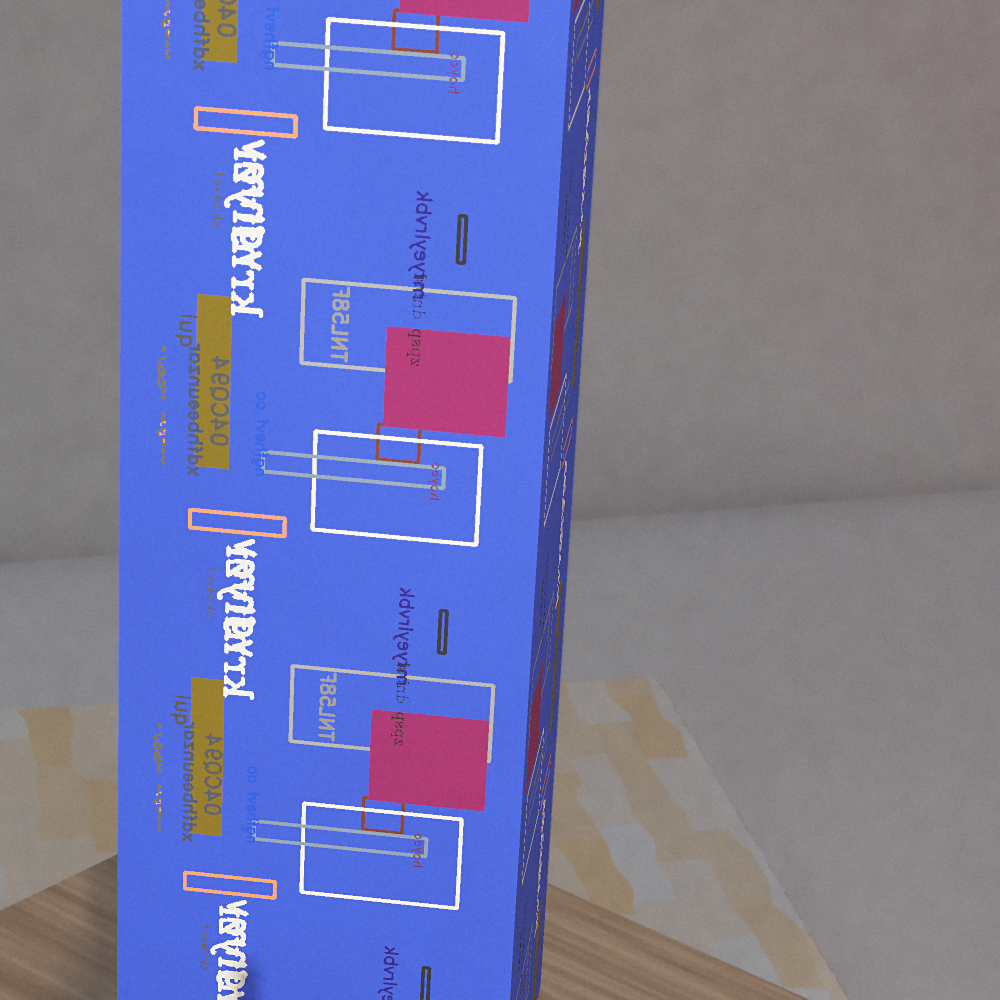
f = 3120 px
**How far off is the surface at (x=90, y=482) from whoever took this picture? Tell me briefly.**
The camera is 345.3 centimetres from the surface at (x=90, y=482).

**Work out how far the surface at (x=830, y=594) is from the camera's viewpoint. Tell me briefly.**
349.6 centimetres.

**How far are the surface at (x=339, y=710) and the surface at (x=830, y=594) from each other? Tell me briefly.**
My estimate is 299.4 centimetres.

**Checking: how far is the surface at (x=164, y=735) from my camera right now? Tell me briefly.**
About 53.5 centimetres.

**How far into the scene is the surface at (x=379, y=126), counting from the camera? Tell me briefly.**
The surface at (x=379, y=126) sits about 49.0 centimetres away.

